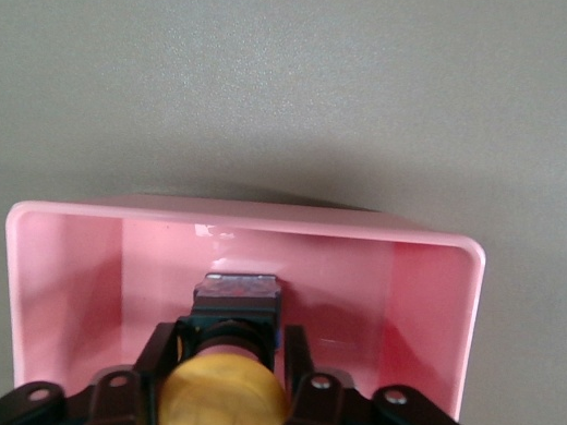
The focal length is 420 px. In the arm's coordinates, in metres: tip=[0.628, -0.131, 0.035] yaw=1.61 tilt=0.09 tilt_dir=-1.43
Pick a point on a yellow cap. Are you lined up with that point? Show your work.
Yellow cap: pixel (222, 404)
Where the gripper would land: (233, 350)
Offset right in the picture ≈ 0.003 m
Offset up in the picture ≈ 0.003 m
Picture right, in the arm's axes = (cos(yaw), sin(yaw)) = (cos(1.61), sin(1.61)) = (-0.039, 0.999)
Picture up, in the arm's axes = (-sin(yaw), cos(yaw)) = (-0.999, -0.039)
Move = offset right * picture right + offset up * picture up = 0.003 * (-0.039, 0.999) + 0.003 * (-0.999, -0.039) = (-0.003, 0.003) m
Goal = tip + move = (0.628, -0.131) + (-0.003, 0.003) = (0.625, -0.128) m
Length of the move = sqrt((-0.003)^2 + 0.003^2) = 0.004 m
Lined up (within 0.02 m)? 0.004 < 0.02, so yes
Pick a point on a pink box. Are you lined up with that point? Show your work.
Pink box: pixel (381, 288)
Where the gripper would land: (233, 350)
Offset right in the picture ≈ 0.064 m
Offset up in the picture ≈ 0.011 m
Picture right, in the arm's axes = (cos(yaw), sin(yaw)) = (cos(1.61), sin(1.61)) = (-0.039, 0.999)
Picture up, in the arm's axes = (-sin(yaw), cos(yaw)) = (-0.999, -0.039)
Move = offset right * picture right + offset up * picture up = 0.064 * (-0.039, 0.999) + 0.011 * (-0.999, -0.039) = (-0.013, 0.064) m
Goal = tip + move = (0.628, -0.131) + (-0.013, 0.064) = (0.615, -0.067) m
Length of the move = sqrt((-0.013)^2 + 0.064^2) = 0.065 m
Lined up (within 0.02 m)? 0.065 >= 0.02, so no
